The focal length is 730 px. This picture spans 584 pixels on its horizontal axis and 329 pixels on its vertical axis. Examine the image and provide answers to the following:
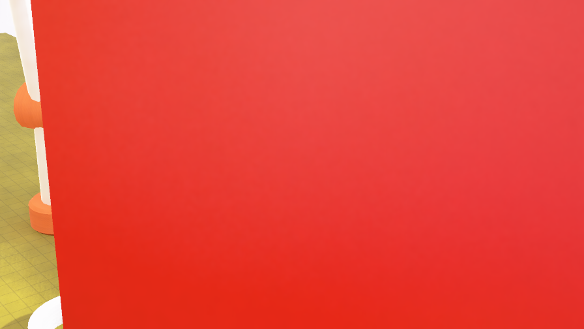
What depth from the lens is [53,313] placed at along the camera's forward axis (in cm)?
72.1

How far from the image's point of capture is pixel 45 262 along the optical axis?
0.845 meters

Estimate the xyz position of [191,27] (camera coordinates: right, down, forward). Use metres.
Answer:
(-0.043, -0.058, 0.313)

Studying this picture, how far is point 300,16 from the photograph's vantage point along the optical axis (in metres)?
0.276

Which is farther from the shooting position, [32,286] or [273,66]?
[32,286]

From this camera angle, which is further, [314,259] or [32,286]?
[32,286]

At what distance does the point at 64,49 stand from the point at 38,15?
2.4cm

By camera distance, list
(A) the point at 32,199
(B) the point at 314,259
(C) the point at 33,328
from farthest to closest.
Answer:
1. (A) the point at 32,199
2. (C) the point at 33,328
3. (B) the point at 314,259

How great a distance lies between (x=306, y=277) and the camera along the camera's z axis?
0.313 m

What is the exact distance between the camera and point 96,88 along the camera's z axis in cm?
36.5

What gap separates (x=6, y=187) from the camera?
1.033 metres

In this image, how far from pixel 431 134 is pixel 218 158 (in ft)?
0.351

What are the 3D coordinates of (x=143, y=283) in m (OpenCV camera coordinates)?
(-0.078, 0.063, 0.388)

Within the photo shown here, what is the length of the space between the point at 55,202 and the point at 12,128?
0.908 metres

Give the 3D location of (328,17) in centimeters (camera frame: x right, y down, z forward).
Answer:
(1.3, -5.4, 26.9)

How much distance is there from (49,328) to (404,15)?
584 mm

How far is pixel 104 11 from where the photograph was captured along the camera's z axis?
13.58 inches

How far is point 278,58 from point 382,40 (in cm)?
4.8

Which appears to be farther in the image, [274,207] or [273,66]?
[274,207]

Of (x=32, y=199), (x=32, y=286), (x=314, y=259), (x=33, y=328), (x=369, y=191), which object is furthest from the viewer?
(x=32, y=199)

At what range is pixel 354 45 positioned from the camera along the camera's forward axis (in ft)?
0.870

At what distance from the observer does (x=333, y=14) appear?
0.876ft

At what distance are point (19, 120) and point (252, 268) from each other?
624mm
